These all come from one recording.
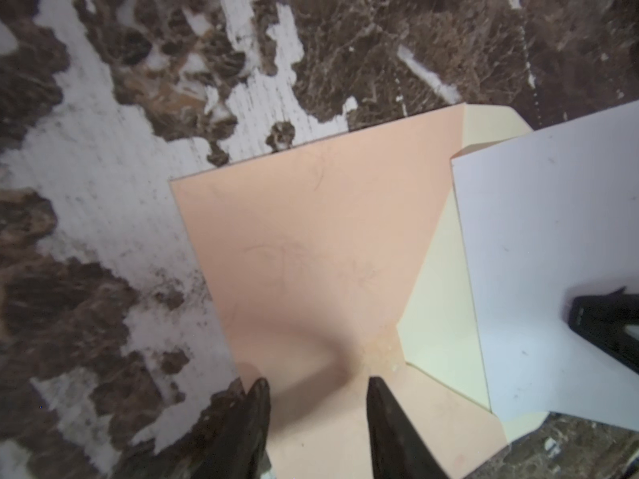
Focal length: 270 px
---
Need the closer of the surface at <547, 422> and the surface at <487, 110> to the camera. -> surface at <487, 110>
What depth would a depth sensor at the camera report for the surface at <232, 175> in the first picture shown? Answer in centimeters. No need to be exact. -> 9
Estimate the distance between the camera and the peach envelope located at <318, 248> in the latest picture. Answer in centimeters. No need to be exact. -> 10
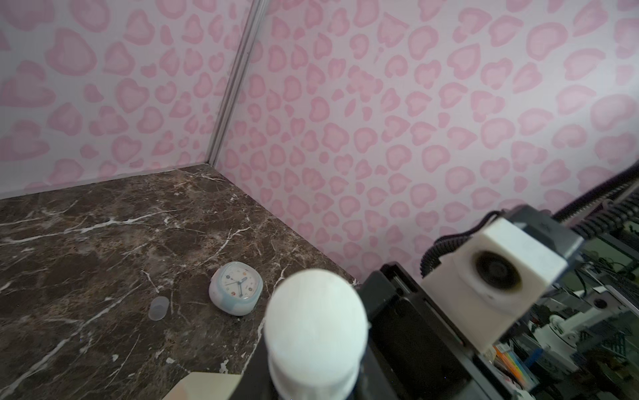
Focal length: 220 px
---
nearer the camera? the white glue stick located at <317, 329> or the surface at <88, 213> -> white glue stick located at <317, 329>
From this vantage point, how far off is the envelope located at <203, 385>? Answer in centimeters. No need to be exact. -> 32
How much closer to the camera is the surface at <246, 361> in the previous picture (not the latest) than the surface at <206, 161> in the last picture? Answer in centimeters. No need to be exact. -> 74
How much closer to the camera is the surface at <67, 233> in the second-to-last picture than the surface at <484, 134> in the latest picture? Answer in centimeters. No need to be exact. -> 51
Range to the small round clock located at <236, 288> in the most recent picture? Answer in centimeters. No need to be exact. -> 45
